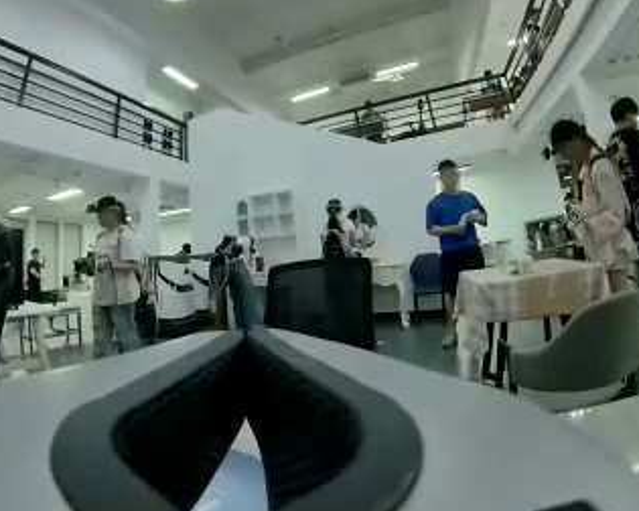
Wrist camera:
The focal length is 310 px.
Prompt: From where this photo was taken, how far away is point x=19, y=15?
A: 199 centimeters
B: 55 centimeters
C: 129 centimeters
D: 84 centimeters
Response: A

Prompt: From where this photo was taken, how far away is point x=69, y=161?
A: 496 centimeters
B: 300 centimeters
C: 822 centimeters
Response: B

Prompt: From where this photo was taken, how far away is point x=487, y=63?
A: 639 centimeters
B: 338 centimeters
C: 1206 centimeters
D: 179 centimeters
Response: A

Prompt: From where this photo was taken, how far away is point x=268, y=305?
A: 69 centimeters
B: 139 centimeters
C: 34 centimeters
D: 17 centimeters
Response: B

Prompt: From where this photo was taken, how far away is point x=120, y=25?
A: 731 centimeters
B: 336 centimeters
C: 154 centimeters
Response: B

